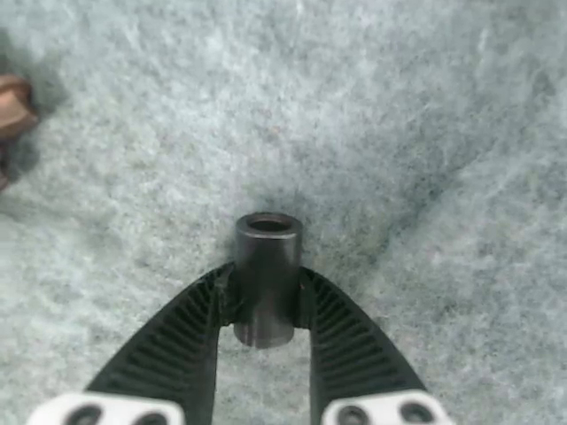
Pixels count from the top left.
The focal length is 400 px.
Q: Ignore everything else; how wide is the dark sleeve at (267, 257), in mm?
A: 16 mm.
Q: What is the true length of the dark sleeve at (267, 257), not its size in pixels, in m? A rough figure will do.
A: 0.04 m.
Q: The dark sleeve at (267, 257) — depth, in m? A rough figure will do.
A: 0.10 m.
